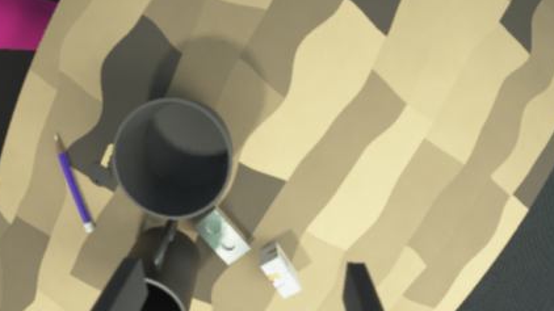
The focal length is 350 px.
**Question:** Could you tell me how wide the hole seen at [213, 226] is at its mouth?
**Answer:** 1.7 centimetres

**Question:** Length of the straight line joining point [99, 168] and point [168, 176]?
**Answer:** 8.4 centimetres

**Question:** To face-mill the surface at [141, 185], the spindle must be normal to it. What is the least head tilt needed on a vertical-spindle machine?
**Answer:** 86 degrees

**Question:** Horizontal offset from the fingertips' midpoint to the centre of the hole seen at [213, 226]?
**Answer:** 9.4 centimetres

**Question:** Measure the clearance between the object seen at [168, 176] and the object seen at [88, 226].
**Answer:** 9.2 centimetres

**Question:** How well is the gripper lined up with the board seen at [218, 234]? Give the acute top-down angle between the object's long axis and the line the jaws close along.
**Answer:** 51 degrees

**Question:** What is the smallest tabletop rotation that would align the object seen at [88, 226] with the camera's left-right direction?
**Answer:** 76 degrees

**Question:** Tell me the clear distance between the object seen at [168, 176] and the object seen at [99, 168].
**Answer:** 3.3 centimetres

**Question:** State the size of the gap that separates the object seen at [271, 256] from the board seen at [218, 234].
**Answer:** 1.4 centimetres

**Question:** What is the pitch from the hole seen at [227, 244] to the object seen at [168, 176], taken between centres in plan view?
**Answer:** 12.0 centimetres

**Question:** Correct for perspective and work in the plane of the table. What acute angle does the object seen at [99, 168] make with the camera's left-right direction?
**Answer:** 58 degrees

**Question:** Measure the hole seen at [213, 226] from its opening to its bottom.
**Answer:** 0.4 centimetres

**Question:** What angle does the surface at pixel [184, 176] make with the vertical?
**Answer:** 90 degrees

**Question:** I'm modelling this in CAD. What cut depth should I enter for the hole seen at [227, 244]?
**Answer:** 0.6 centimetres

